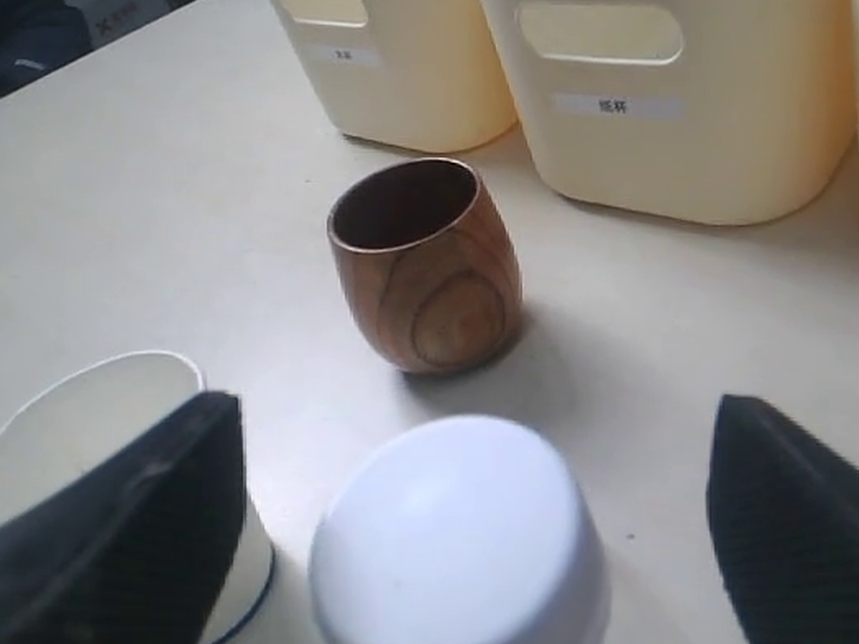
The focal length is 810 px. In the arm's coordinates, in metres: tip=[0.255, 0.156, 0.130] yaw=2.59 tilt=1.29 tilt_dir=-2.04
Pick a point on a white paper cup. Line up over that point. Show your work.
White paper cup: at (99, 408)
Spot straight below the gripper: (481, 448)
Offset right in the picture ≈ -0.160 m
Offset up in the picture ≈ 0.114 m
Picture right, in the arm's axes = (cos(yaw), sin(yaw)) = (cos(2.59), sin(2.59)) = (-0.852, 0.524)
Picture up, in the arm's axes = (-sin(yaw), cos(yaw)) = (-0.524, -0.852)
Move = offset right × picture right + offset up × picture up = -0.160 × (-0.852, 0.524) + 0.114 × (-0.524, -0.852) = (0.077, -0.181) m
Target = tip + move = (0.255, 0.156) + (0.077, -0.181) = (0.332, -0.025) m
Length of the move = √(0.077² + (-0.181)²) = 0.197 m
Lined up before the move (within 0.02 m)? 0.197 ≥ 0.02, so no
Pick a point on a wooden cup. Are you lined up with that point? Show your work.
Wooden cup: at (445, 321)
Spot straight below the gripper: (481, 448)
Offset right in the picture ≈ -0.045 m
Offset up in the picture ≈ 0.157 m
Picture right, in the arm's axes = (cos(yaw), sin(yaw)) = (cos(2.59), sin(2.59)) = (-0.852, 0.524)
Picture up, in the arm's axes = (-sin(yaw), cos(yaw)) = (-0.524, -0.852)
Move = offset right × picture right + offset up × picture up = -0.045 × (-0.852, 0.524) + 0.157 × (-0.524, -0.852) = (-0.044, -0.157) m
Target = tip + move = (0.255, 0.156) + (-0.044, -0.157) = (0.211, -0.001) m
Length of the move = √((-0.044)² + (-0.157)²) = 0.163 m
Lined up (within 0.02 m)? 0.163 ≥ 0.02, so no
